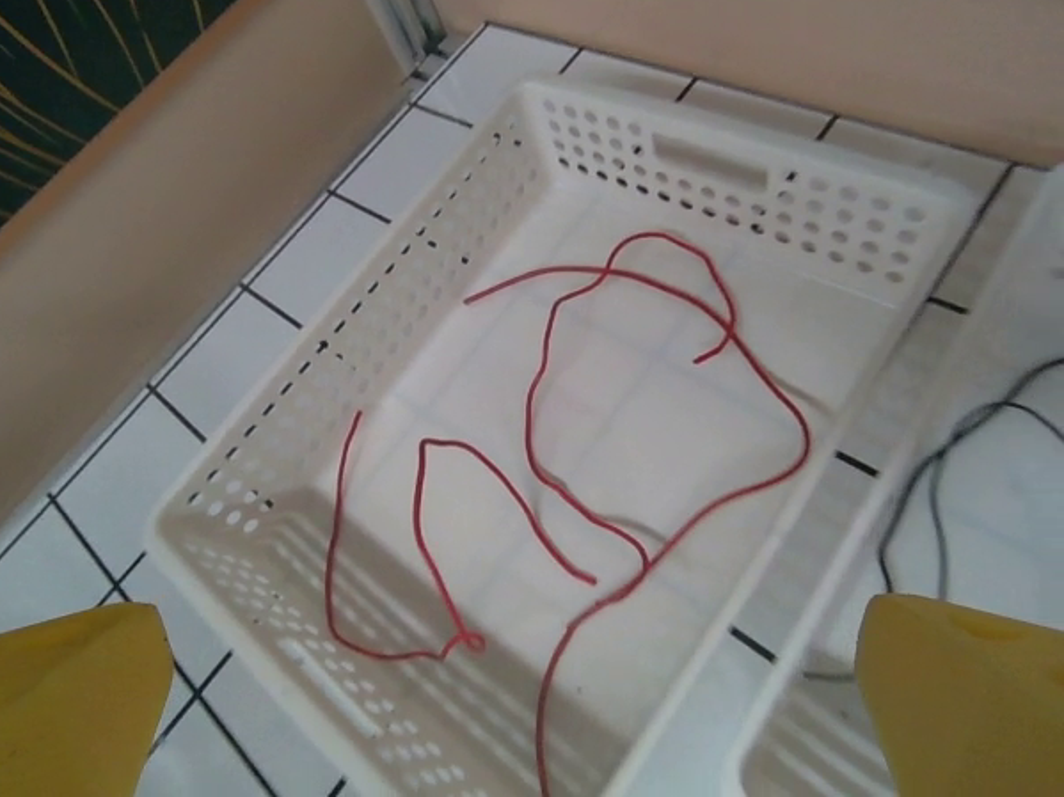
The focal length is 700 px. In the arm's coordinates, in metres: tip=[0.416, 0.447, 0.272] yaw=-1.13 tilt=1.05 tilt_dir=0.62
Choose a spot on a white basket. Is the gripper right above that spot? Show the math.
White basket: at (828, 242)
Spot straight below the gripper: (661, 742)
Gap right in the picture ≈ 0.110 m
Gap up in the picture ≈ 0.227 m
Picture right, in the arm's axes = (cos(yaw), sin(yaw)) = (cos(-1.13), sin(-1.13)) = (0.427, -0.904)
Picture up, in the arm's axes = (-sin(yaw), cos(yaw)) = (0.904, 0.427)
Move = gap right × picture right + gap up × picture up = 0.110 × (0.427, -0.904) + 0.227 × (0.904, 0.427) = (0.252, -0.003) m
Target = tip + move = (0.416, 0.447) + (0.252, -0.003) = (0.668, 0.444) m
Length of the move = √(0.252² + (-0.003)²) = 0.252 m
Lined up (within 0.02 m)? 0.252 ≥ 0.02, so no
